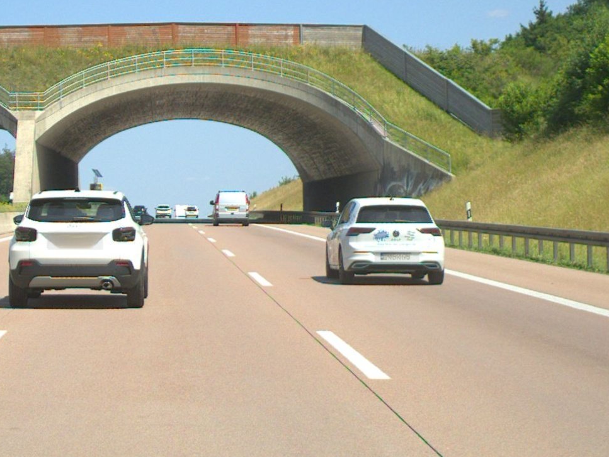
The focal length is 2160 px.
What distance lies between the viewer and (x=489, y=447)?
12.7 meters

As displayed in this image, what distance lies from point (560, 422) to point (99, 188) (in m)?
12.8

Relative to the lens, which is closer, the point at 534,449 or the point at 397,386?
the point at 534,449

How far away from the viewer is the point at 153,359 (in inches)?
744

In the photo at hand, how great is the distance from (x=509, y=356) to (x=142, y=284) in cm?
725

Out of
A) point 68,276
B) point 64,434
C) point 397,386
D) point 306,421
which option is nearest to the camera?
point 64,434

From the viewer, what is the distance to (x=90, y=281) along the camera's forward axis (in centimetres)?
2564

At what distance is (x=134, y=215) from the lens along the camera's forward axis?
25.8 meters

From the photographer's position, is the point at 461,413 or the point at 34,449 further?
the point at 461,413

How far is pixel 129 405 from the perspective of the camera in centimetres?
1492

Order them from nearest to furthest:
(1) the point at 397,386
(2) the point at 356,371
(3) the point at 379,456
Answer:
1. (3) the point at 379,456
2. (1) the point at 397,386
3. (2) the point at 356,371

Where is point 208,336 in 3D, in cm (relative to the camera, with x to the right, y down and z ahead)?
(-98, 109, 2182)

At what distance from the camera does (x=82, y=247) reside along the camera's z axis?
2566 centimetres

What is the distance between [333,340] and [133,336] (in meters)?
2.07

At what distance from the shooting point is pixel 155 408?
14.7 m

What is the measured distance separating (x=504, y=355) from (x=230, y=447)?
736cm

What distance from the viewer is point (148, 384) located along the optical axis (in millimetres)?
16612

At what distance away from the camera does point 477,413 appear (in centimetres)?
1466

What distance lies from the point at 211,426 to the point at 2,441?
152cm

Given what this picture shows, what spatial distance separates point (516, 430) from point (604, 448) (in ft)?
3.49

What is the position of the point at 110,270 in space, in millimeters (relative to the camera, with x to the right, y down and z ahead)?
(-2309, 490, 25668)

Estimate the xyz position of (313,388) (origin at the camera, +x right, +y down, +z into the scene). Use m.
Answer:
(0.07, 1.20, 16.33)
